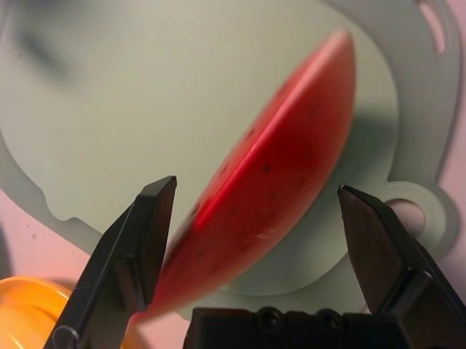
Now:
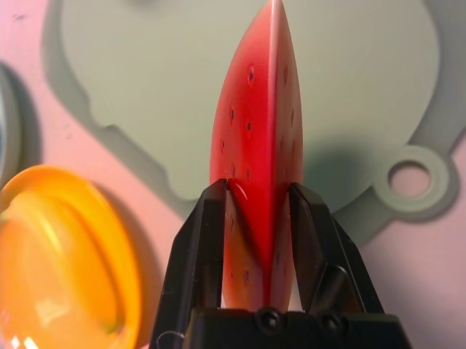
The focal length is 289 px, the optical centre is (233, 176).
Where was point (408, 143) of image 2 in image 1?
[388, 179]
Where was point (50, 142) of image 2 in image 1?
[15, 245]
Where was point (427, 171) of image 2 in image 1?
[418, 206]
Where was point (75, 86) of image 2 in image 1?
[29, 182]
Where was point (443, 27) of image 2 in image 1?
[388, 50]
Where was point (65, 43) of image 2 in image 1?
[11, 140]
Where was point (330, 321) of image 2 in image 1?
on the gripper
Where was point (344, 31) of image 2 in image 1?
[287, 73]
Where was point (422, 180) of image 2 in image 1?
[416, 217]
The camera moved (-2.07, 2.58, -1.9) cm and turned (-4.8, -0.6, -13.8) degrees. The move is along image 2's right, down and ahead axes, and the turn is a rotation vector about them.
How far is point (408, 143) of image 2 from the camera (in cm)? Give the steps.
Match in image 1: (388, 179)
Lens distortion: small
Corrected for the turn = (388, 179) rotated by (4.8, 0.6, 13.8) degrees = (389, 192)
Parallax in y = 192 - 143 = 49 px
Pixels from centre = 192 - 176 = 16 px
Depth = (focal length × move down - pixels from centre × move ahead) / parallax = (289 × 2.58 - 16 × (-1.9)) / 49 = (745.62 - (-30.4)) / 49 = 776.02 / 49 = 15.8 cm
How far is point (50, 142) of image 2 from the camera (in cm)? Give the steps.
Match in image 1: (15, 245)
Lens distortion: small
Corrected for the turn = (15, 245) rotated by (4.8, 0.6, 13.8) degrees = (14, 167)
Parallax in x = 14 - 50 = -36 px
Pixels from centre = 14 - 233 = -219 px
Depth = (focal length × move right - pixels from centre × move ahead) / parallax = (289 × (-2.07) - (-219) × (-1.9)) / (-36) = (-598.23 - 416.1) / (-36) = -1014.33 / (-36) = 28.2 cm
